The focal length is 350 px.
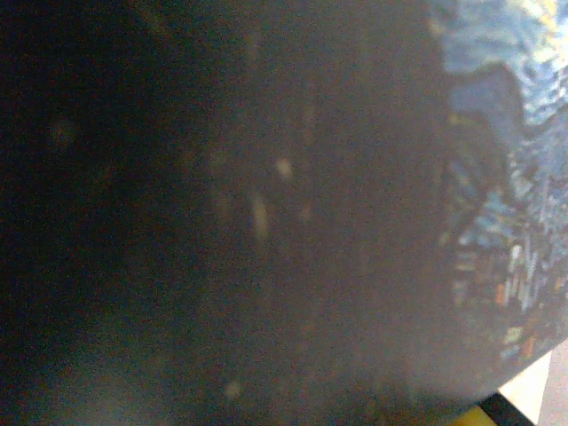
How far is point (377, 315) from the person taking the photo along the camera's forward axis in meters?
0.066

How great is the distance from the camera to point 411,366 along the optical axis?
69 millimetres

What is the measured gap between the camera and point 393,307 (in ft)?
0.220

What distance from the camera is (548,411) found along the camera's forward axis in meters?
0.503

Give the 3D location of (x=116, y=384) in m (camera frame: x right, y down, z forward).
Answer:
(-0.024, 0.025, 0.052)

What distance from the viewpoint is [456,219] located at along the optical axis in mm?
71

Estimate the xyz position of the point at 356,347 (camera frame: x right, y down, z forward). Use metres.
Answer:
(0.014, 0.024, 0.064)

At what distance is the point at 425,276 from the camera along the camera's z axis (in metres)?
0.069

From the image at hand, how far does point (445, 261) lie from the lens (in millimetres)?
71

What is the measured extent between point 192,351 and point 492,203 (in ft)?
0.222

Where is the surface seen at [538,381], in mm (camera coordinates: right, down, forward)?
(326, 207, 432)

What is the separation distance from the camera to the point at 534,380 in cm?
42.0

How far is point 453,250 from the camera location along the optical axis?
0.072 meters
